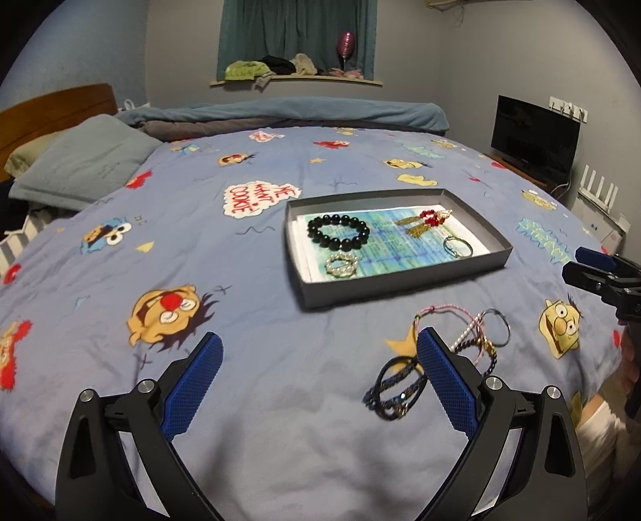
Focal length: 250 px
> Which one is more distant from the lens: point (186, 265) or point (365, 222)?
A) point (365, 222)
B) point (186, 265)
A)
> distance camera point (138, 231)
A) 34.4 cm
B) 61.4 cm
A)
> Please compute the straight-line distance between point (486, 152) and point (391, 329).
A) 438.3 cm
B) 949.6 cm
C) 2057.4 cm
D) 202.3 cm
D)
